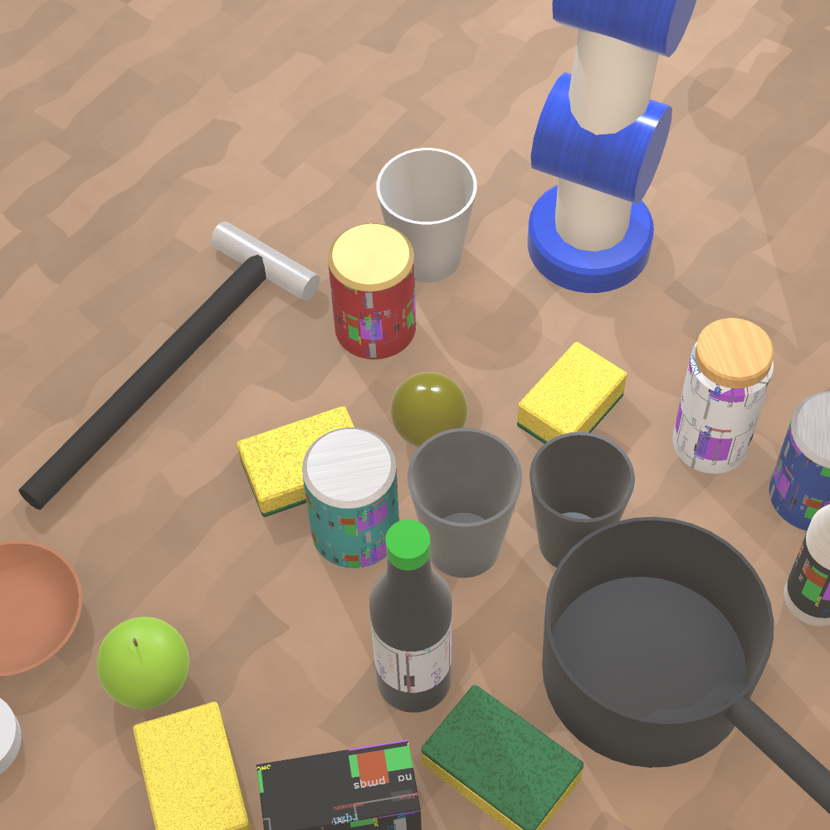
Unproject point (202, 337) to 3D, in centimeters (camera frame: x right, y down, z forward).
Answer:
(-19.1, -7.0, 142.1)

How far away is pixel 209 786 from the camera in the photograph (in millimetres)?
1172

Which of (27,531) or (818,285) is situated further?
(818,285)

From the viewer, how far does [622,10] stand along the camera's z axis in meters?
1.220

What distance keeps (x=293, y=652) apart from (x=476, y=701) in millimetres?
159

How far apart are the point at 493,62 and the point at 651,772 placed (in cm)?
76.6

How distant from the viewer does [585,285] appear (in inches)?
57.02

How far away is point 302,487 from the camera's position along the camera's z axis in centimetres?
132.2

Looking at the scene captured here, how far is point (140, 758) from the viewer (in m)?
1.186

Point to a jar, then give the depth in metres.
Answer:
(723, 395), 1.249 metres

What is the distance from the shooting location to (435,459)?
1.265 meters

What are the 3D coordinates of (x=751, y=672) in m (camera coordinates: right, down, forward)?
(0.262, 0.200, 1.228)

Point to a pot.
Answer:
(664,648)

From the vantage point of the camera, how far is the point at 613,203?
1392mm

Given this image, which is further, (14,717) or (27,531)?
(27,531)

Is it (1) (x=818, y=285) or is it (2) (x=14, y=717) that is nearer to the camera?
(2) (x=14, y=717)

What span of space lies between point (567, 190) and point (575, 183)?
30 mm

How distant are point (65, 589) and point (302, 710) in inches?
8.72

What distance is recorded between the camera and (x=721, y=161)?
1.546m
